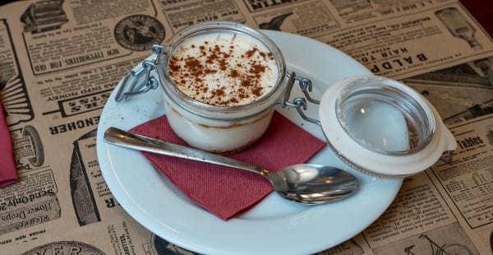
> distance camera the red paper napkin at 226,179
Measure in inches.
17.0in or so.
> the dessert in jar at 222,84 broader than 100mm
No
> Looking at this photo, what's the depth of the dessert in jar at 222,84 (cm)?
The dessert in jar at 222,84 sits about 43.3cm away.
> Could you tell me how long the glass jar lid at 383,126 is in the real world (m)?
Maybe 0.077m.
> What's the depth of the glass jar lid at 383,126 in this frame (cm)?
I'd estimate 45.6cm.
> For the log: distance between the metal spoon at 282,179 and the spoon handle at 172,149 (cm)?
Somewhere around 6.2cm.
